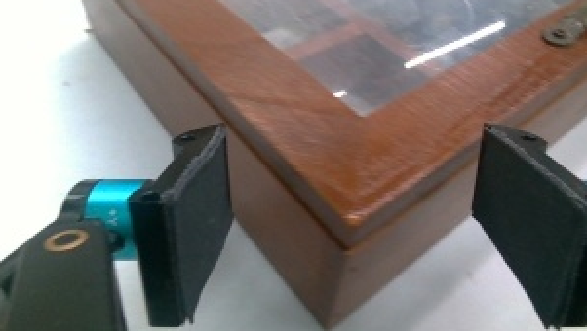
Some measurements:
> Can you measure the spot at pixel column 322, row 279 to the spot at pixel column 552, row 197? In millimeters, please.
Just about 59 mm.
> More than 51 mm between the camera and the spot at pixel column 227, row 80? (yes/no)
yes
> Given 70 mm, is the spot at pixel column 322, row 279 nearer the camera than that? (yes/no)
no
